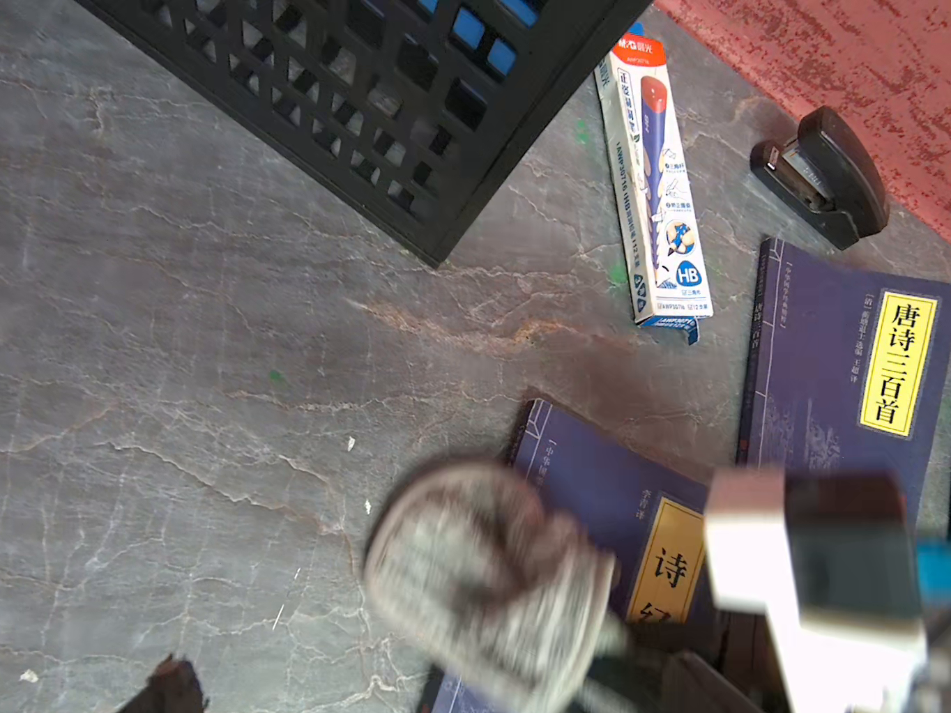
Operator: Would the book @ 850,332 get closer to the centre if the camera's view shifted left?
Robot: no
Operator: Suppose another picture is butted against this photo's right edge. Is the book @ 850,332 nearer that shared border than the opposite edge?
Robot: yes
